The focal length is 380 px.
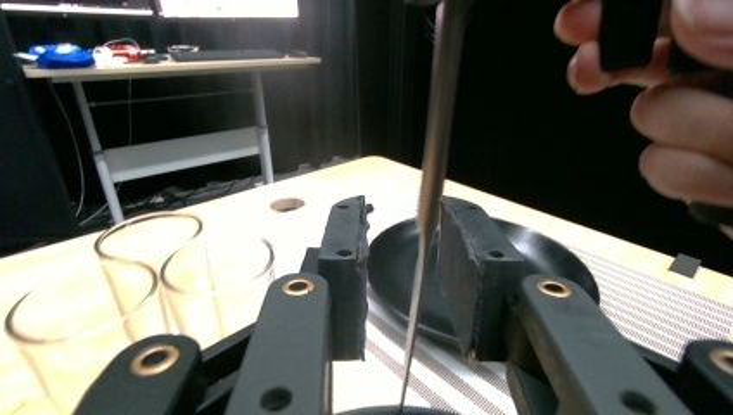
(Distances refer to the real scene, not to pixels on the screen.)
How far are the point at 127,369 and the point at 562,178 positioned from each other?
1.368 meters

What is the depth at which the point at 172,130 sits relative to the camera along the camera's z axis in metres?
1.874

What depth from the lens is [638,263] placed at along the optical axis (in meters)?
0.414

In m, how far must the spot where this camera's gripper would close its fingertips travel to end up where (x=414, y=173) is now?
0.549

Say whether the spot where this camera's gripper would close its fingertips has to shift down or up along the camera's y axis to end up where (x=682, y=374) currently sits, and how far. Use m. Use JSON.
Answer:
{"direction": "down", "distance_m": 0.017}

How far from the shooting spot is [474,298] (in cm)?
7.6

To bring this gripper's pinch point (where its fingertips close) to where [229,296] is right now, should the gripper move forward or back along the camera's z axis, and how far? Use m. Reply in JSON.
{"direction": "forward", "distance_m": 0.082}

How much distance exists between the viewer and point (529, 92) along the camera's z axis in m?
1.254

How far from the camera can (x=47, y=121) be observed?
1550 millimetres

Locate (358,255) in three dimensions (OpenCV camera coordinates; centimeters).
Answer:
(-0.2, 1.0, 7.8)

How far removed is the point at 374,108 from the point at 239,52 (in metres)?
0.610

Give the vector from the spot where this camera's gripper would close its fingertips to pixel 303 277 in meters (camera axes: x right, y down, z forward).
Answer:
(-0.022, 0.005, -0.043)

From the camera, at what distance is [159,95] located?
179.1 cm

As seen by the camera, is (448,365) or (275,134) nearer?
(448,365)

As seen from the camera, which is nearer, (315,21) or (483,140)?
(483,140)

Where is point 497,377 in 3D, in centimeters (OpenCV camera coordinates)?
(9.5, 12.5, 27.6)

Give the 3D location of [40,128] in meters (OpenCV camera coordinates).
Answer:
(-1.091, -0.268, 1.243)

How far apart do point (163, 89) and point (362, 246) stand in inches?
80.28

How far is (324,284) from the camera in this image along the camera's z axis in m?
0.068

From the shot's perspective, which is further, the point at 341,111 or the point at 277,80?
the point at 341,111

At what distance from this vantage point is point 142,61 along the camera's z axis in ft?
4.289

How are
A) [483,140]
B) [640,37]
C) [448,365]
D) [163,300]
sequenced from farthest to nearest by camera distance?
[483,140] > [448,365] > [163,300] > [640,37]

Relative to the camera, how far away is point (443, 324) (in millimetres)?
310

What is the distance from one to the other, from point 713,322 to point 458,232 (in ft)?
1.264

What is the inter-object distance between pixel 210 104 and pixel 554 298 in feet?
7.013

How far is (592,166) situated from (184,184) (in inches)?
78.04

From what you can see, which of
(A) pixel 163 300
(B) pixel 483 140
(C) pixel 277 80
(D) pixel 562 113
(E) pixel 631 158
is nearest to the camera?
(A) pixel 163 300
